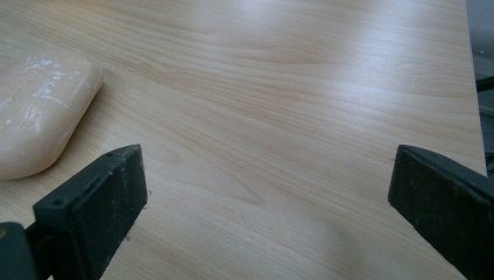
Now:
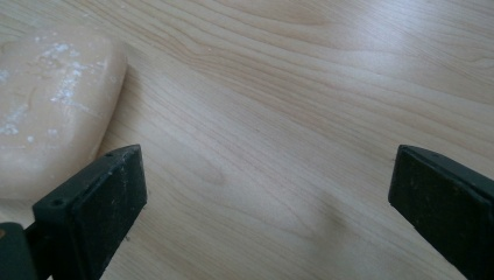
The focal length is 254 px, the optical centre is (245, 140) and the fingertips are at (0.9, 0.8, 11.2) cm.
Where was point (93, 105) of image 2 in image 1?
[68, 100]
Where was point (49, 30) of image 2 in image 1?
[39, 53]
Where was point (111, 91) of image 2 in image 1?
[84, 93]
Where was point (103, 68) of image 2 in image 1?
[79, 75]
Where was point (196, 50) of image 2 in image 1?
[163, 71]
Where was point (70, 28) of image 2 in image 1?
[57, 52]
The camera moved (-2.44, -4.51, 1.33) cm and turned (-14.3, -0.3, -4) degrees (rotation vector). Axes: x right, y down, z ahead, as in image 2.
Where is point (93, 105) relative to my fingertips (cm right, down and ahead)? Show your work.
Same point in image 1: (68, 100)
Lens distortion: small
Corrected for the turn = (68, 100) rotated by (14.3, 0.3, 4) degrees = (61, 18)
Disparity in y = 18 - 105 = -87 px
Pixels from centre = 18 - 140 = -122 px
Depth = (focal length * move down - pixels from centre * move ahead) / disparity = (254 * (-4.51) - (-122) * 1.33) / (-87) = (-1145.54 - (-162.26)) / (-87) = -983.28 / (-87) = 11.3 cm
Right of the camera = (x - centre x) * depth / focal length = (93 - 245) * 11.3 / 254 = -6.8 cm
Down from the camera = (y - centre y) * depth / focal length = (105 - 140) * 11.3 / 254 = -1.6 cm
Offset = (right, down, depth) - fingertips = (-6.8, -1.6, 11.3) - (0.9, 0.8, 11.2) = (-7.7, -2.4, 0.1) cm
Between the fingers? no
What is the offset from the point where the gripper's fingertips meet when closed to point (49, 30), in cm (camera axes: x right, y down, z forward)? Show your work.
Same point in image 1: (39, 53)
Lens distortion: small
Corrected for the turn = (39, 53) rotated by (14.3, 0.3, 4) degrees = (23, -43)
Disparity in y = -43 - 30 = -73 px
Pixels from centre = -43 - 140 = -183 px
Depth = (focal length * move down - pixels from centre * move ahead) / disparity = (254 * (-4.51) - (-183) * 1.33) / (-73) = (-1145.54 - (-243.39)) / (-73) = -902.15 / (-73) = 12.4 cm
Right of the camera = (x - centre x) * depth / focal length = (49 - 245) * 12.4 / 254 = -9.6 cm
Down from the camera = (y - centre y) * depth / focal length = (30 - 140) * 12.4 / 254 = -5.4 cm
Offset = (right, down, depth) - fingertips = (-9.6, -5.4, 12.4) - (0.9, 0.8, 11.2) = (-10.5, -6.2, 1.2) cm
Between the fingers? no
